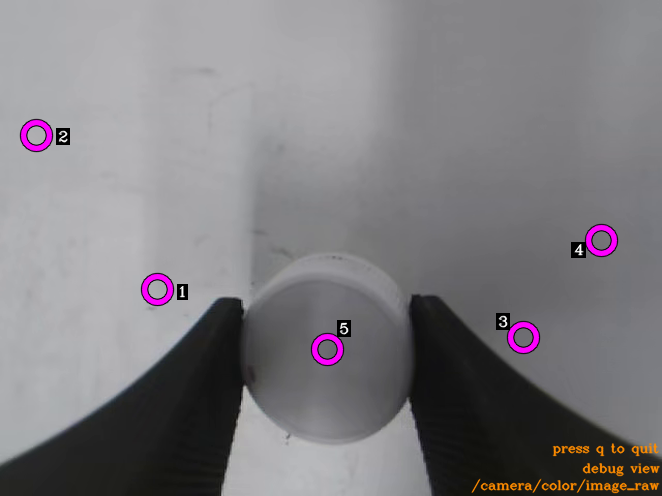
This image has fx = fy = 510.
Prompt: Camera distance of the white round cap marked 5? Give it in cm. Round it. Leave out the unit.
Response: 11

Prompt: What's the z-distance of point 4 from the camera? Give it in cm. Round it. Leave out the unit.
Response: 11

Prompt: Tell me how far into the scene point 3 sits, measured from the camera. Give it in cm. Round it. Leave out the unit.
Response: 12

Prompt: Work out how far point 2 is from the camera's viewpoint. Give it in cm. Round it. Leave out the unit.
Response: 13

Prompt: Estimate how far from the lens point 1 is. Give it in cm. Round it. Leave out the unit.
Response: 13

